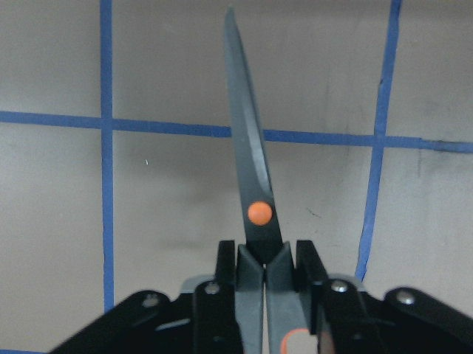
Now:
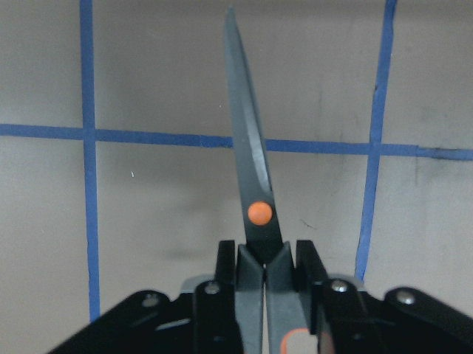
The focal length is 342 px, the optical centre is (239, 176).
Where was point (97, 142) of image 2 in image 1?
[114, 131]
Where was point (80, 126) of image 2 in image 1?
[99, 116]
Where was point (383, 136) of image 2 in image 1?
[387, 129]
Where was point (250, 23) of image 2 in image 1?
[261, 19]
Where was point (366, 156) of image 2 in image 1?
[370, 148]
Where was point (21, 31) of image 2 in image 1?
[44, 25]
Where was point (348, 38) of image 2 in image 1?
[355, 34]
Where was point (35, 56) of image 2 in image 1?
[57, 49]
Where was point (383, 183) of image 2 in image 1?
[387, 174]
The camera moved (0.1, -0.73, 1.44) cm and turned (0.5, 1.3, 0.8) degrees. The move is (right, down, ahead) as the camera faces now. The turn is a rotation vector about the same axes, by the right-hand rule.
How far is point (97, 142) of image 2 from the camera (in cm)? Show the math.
In image 1: (114, 131)
Lens distortion: small
With the camera's turn undone = (114, 131) rotated by (-0.5, -1.3, -0.8) degrees = (105, 135)
Shift in x = 105 - 97 = 8 px, too small to triangulate
Estimated depth: about 29.5 cm
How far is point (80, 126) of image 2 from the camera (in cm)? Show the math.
In image 1: (99, 116)
Lens distortion: small
With the camera's turn undone = (99, 116) rotated by (-0.5, -1.3, -0.8) degrees = (89, 121)
Shift in x = 89 - 80 = 9 px, too small to triangulate
Estimated depth: about 29.4 cm
